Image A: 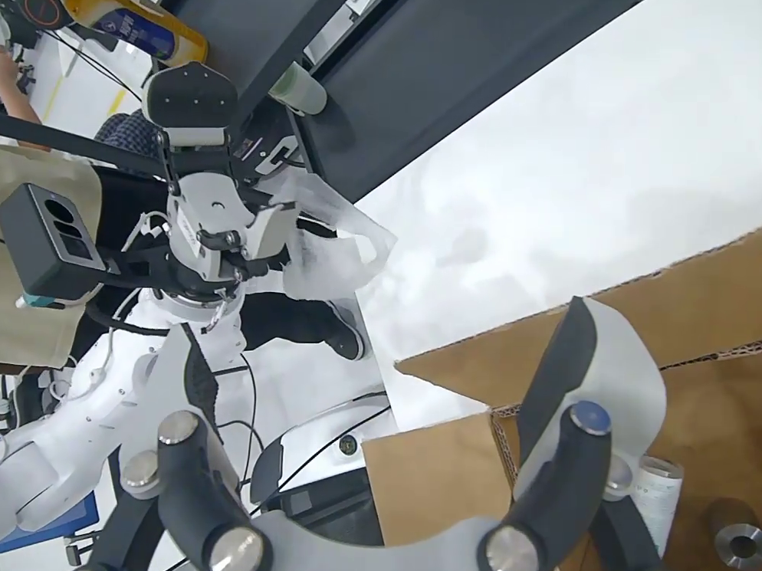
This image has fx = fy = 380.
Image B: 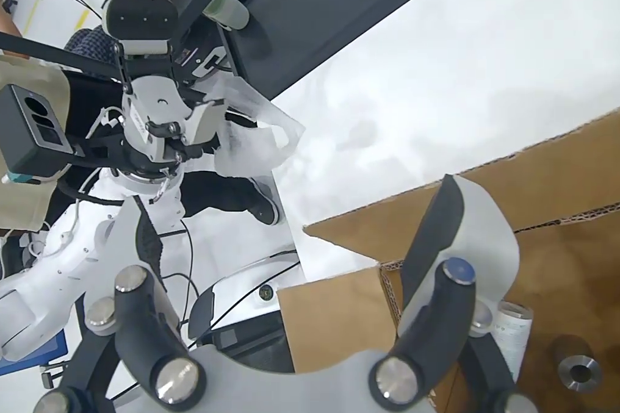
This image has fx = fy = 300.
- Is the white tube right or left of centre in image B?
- right
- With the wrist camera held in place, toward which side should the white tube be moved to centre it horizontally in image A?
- left
